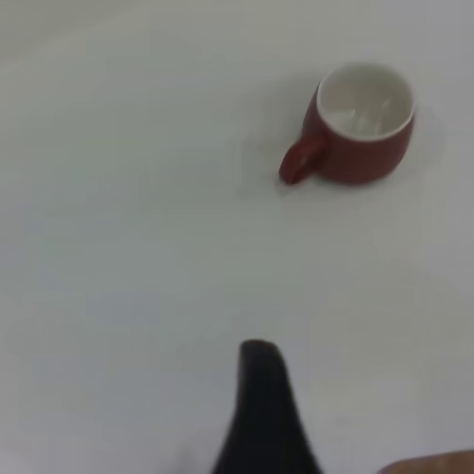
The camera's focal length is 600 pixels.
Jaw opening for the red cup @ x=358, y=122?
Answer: 9.2cm.
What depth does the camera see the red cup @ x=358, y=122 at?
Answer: 57.8cm.
